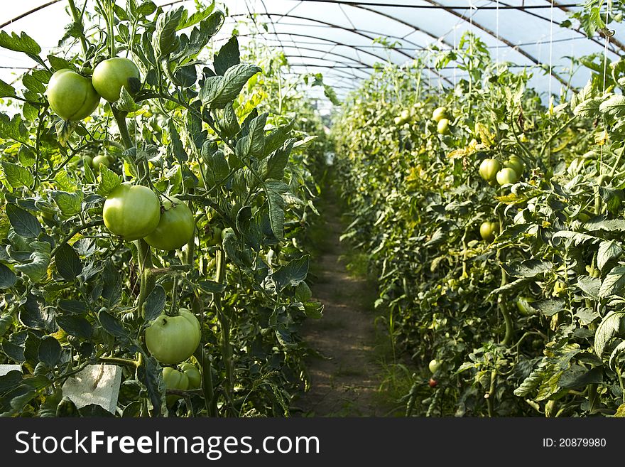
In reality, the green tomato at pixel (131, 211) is 7.8 cm wide.
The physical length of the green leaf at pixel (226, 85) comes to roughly 8.8 cm.
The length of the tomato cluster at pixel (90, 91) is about 13.2 cm.
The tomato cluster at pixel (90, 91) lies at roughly 120.5 cm from the camera.
